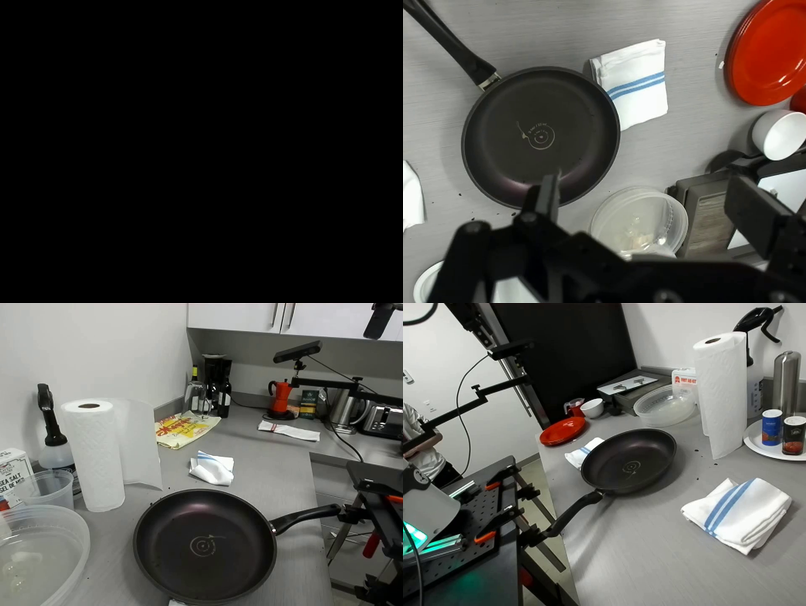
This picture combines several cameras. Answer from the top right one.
Could you check which is nearer to the camera, the white bowl near 780,134 or the similar striped towel near 636,88?
=> The similar striped towel
How long would a straight line from the similar striped towel near 636,88 to the white bowl near 780,134 be?
=> 15.4 inches
depth from camera for the point at 647,119
=> 26.7 inches
Please report the distance between the lens and the point at 610,267.
=> 3.3 inches
what is distance of the point at 536,217 to the camera
=> 4.4 inches
how far away is the point at 533,131 from the camera in this shot
=> 24.4 inches
